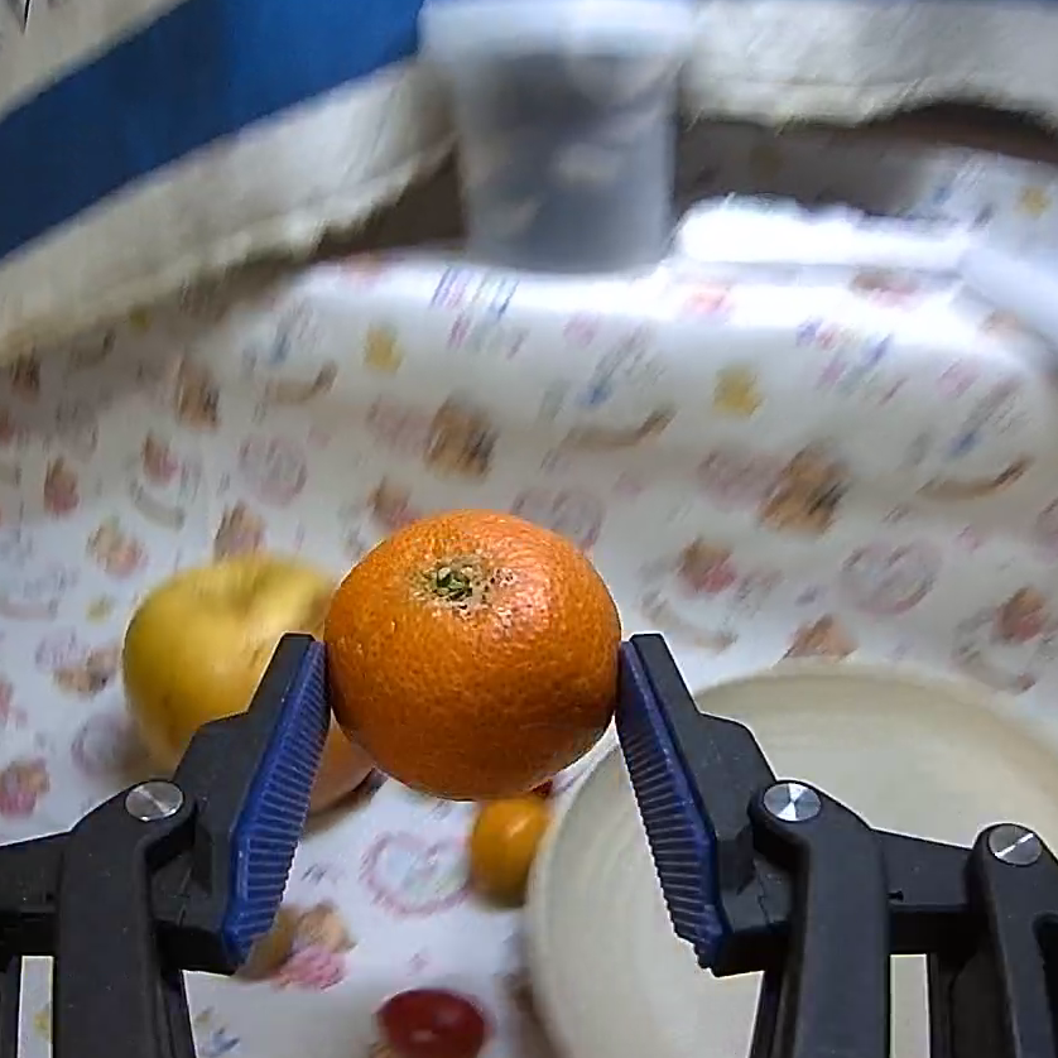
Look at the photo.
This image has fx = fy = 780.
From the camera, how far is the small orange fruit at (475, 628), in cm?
Approximately 10.8 cm.

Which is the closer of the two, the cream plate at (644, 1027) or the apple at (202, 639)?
The nearer one is the cream plate.

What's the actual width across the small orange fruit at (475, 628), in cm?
About 4.4 cm across.

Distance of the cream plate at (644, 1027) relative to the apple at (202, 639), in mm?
Looks like 168 mm.

